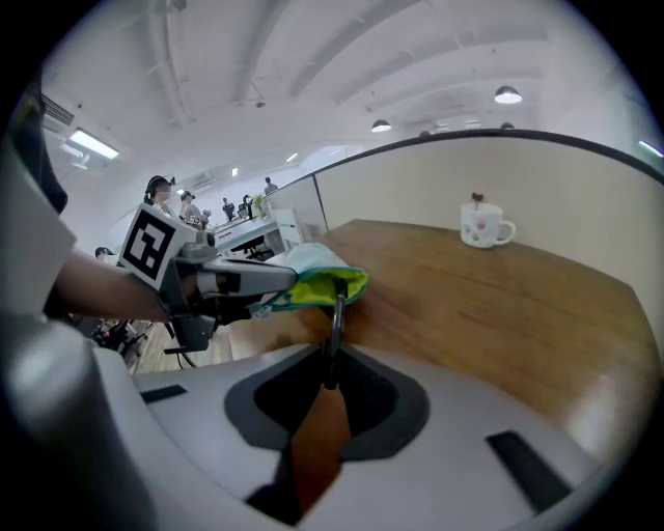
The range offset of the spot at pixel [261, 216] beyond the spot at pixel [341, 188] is 1.10 meters.
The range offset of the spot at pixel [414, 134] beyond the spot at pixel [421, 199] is 3.54 meters.
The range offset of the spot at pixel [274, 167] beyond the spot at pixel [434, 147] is 3.47 meters.
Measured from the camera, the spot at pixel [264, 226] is 1.21 meters away.
